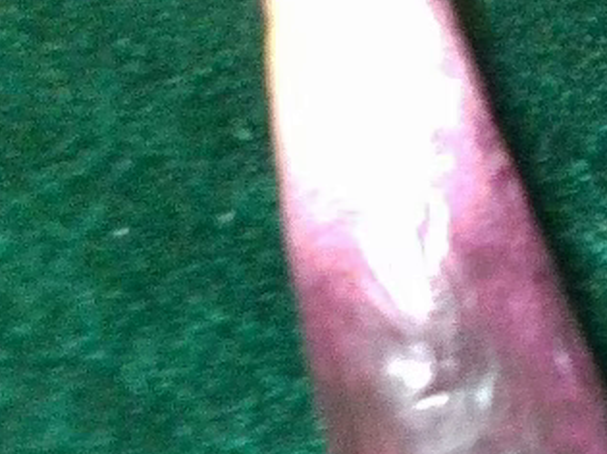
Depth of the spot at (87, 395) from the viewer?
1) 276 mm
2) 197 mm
2
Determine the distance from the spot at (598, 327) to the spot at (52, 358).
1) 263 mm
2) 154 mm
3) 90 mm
3
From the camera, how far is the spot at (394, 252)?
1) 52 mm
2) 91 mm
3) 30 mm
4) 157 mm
4
